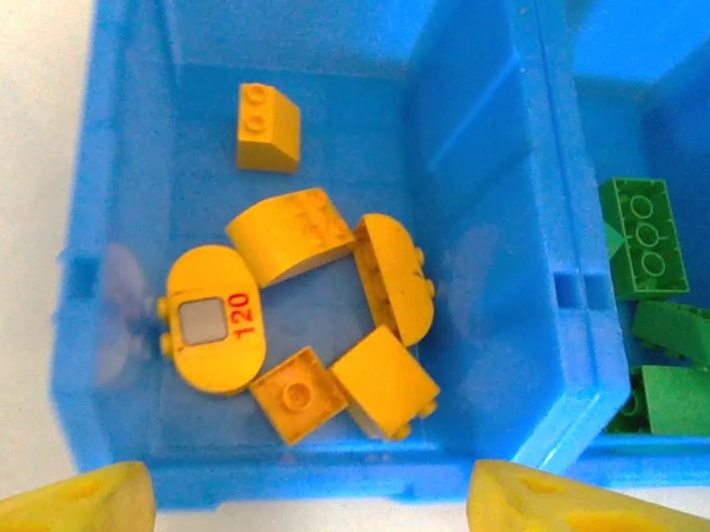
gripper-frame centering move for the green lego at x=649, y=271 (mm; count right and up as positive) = [176, -33]
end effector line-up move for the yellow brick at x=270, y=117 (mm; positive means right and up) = [-19, 40]
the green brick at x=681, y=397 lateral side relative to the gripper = right
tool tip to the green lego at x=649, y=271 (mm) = 251
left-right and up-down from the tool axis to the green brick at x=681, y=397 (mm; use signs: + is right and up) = [172, -73]
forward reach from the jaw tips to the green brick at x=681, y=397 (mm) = 124
